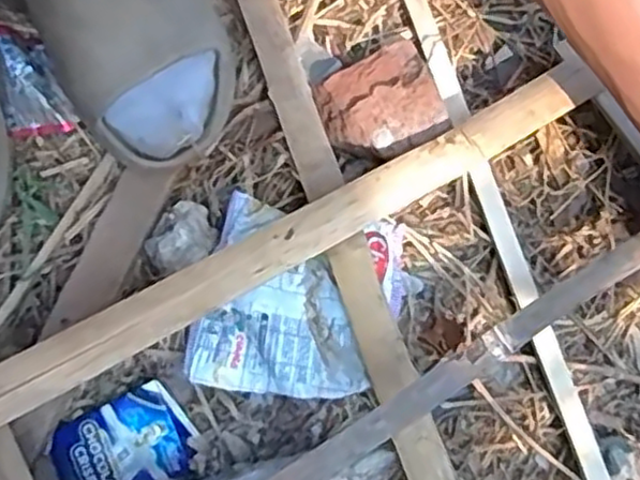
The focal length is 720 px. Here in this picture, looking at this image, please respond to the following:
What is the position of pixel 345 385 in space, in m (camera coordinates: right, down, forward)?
(0.017, 0.091, 0.470)

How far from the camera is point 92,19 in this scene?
0.461 meters

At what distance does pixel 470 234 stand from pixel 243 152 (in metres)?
0.163

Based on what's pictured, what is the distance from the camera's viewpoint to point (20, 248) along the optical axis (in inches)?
19.82

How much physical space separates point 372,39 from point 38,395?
30.3cm

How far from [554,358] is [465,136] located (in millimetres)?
150

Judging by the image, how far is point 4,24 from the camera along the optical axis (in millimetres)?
522

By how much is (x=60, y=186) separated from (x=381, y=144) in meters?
0.221

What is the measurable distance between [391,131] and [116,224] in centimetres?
19.3

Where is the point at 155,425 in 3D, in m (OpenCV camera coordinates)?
(-0.102, 0.116, 0.484)

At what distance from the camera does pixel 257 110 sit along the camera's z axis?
0.502m

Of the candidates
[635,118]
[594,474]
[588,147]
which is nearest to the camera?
[635,118]

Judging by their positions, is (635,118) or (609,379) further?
(609,379)

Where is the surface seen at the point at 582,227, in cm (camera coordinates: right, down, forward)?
(17.8, -0.8, 47.7)

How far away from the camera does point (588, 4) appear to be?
344mm

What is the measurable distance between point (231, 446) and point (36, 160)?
0.234m

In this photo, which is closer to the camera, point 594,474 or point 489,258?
point 594,474

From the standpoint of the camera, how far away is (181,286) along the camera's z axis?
421 millimetres

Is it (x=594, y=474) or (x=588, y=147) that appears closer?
(x=594, y=474)

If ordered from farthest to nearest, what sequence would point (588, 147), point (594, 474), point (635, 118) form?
point (588, 147), point (594, 474), point (635, 118)

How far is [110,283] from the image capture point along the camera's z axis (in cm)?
48.0

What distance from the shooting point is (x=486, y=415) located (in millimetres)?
467

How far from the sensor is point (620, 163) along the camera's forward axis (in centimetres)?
48.1
